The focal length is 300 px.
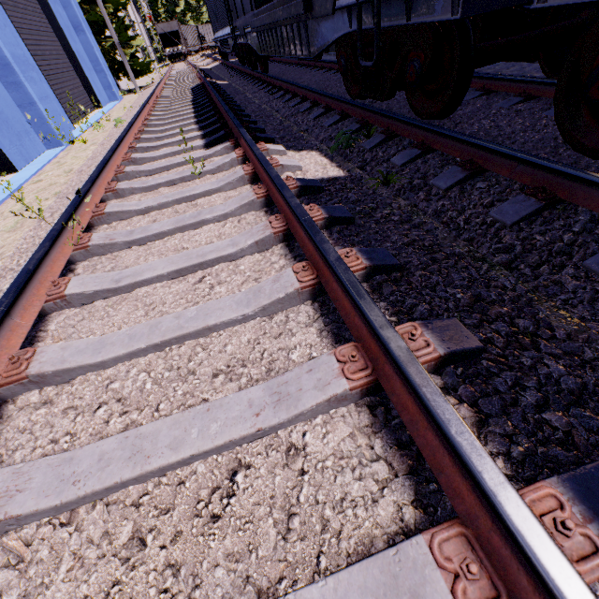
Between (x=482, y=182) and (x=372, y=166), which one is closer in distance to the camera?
(x=482, y=182)

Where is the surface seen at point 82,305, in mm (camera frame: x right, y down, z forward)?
(-1698, 48, 2348)

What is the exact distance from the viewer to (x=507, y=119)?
12.4 ft

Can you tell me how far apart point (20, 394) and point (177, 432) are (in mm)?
1163

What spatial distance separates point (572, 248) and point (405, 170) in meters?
1.84

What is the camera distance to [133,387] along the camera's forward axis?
1.68 metres

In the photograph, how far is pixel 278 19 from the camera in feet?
18.9

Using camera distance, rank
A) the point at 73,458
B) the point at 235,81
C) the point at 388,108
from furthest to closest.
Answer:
the point at 235,81, the point at 388,108, the point at 73,458

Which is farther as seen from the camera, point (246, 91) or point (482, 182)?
point (246, 91)

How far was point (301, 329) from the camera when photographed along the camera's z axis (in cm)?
178

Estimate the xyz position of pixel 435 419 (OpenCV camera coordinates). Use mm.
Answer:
(454, 401, 998)

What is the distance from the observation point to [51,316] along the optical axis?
7.51 ft

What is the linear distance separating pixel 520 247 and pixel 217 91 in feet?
33.5

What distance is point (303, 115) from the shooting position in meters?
6.07

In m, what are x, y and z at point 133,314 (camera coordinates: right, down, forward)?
(-1.21, 0.11, 2.17)

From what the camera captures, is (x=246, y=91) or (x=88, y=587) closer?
(x=88, y=587)

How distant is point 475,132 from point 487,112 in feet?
2.85

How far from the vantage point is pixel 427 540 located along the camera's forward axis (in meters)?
0.90

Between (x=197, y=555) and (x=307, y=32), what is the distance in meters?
7.26

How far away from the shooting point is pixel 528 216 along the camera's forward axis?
2.23 m

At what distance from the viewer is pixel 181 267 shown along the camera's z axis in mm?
2389

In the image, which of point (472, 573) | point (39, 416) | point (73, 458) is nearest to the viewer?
point (472, 573)

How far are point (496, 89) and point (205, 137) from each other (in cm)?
504
